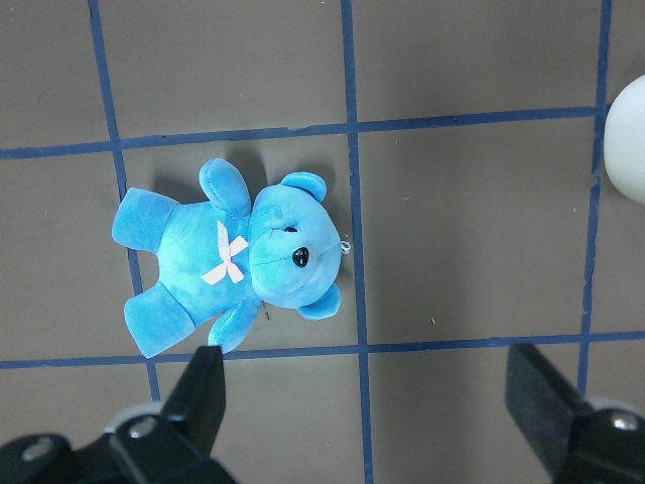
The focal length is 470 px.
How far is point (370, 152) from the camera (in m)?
0.462
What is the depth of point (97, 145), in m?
0.470
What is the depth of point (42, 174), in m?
0.477
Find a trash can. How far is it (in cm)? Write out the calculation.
Pixel: (630, 141)
Endpoints: (623, 89), (623, 194)
Size in the image = 194 − 89 = 105 px
True size ≈ 9.8 cm
Distance = focal length × true size ÷ size in the image = 470 × 9.8 ÷ 105 = 43.9 cm
